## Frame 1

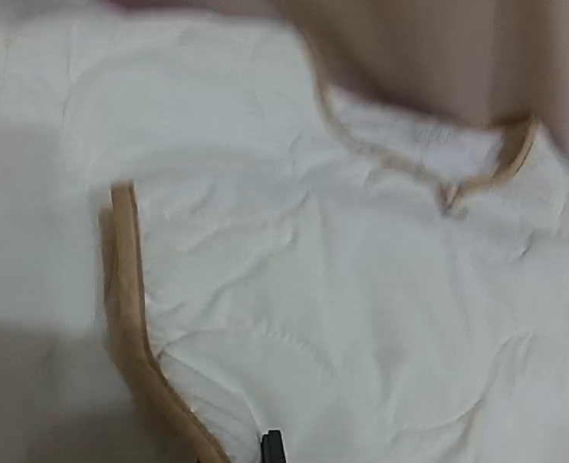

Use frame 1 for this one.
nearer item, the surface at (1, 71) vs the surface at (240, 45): the surface at (1, 71)
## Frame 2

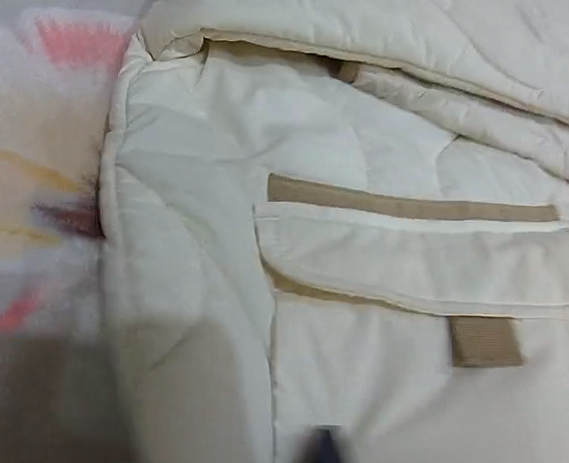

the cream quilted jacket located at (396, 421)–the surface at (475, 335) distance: 0.048 m
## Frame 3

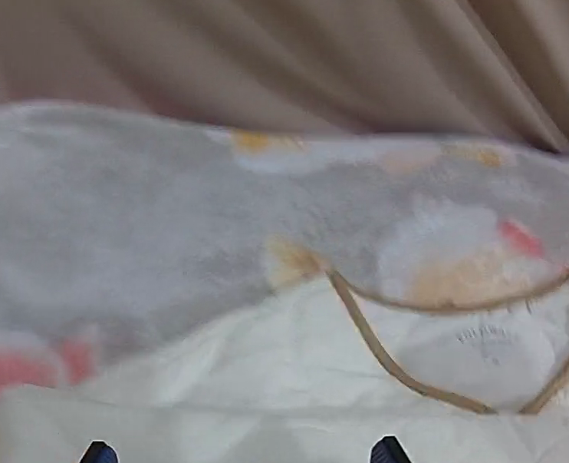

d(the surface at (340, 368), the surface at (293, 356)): 0.025 m
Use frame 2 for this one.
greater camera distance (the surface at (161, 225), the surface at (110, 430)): the surface at (161, 225)
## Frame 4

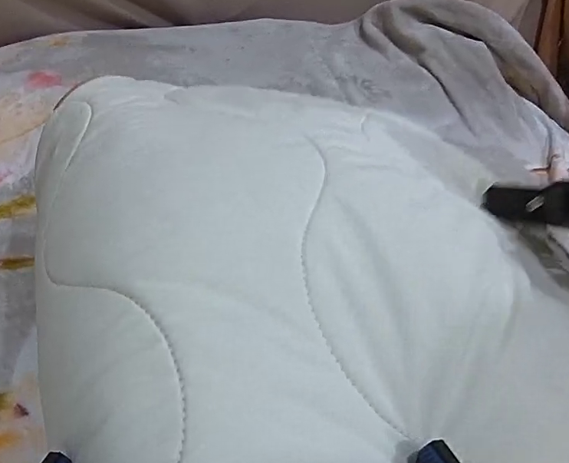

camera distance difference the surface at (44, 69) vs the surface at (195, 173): 0.282 m
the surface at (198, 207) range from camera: 0.143 m
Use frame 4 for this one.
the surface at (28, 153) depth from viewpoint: 0.357 m
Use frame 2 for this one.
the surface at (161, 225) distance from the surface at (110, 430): 0.061 m
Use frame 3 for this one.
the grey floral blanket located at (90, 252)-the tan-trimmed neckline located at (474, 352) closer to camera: the tan-trimmed neckline
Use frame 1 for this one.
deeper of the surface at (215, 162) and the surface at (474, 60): the surface at (474, 60)
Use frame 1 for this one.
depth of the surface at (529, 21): 0.222 m
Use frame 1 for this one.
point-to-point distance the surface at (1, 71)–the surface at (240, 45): 0.123 m
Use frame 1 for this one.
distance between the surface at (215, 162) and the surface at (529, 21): 0.192 m
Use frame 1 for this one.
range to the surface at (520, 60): 0.243 m
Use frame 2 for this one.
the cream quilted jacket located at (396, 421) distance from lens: 0.137 m
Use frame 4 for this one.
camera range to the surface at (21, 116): 0.380 m
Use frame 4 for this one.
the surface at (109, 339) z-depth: 0.117 m
